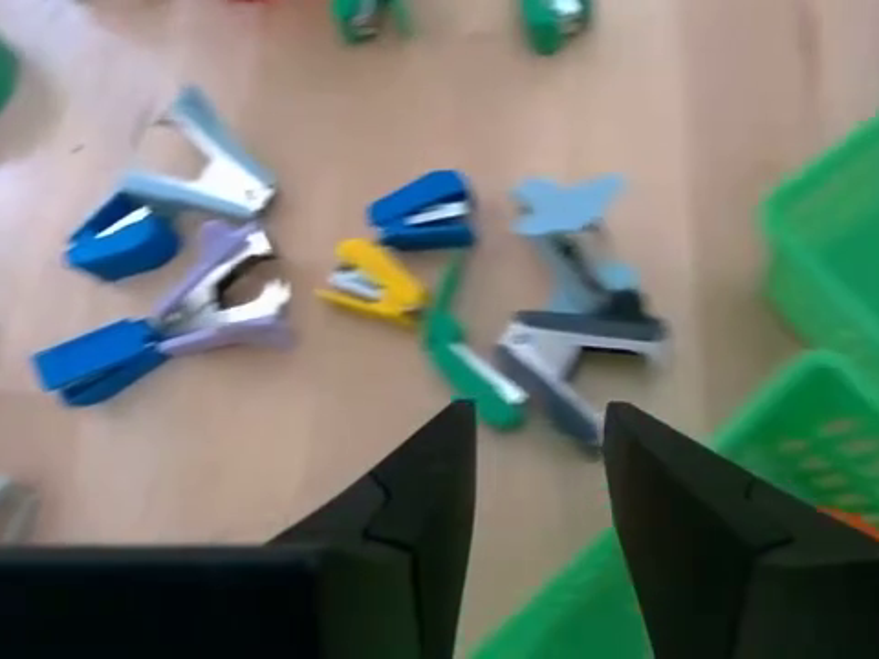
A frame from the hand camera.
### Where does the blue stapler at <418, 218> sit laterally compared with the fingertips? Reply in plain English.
Estimate: 38 mm left.

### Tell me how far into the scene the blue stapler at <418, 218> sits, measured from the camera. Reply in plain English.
Roughly 220 mm from the viewpoint.

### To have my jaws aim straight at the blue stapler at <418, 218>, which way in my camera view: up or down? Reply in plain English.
That's a move up.

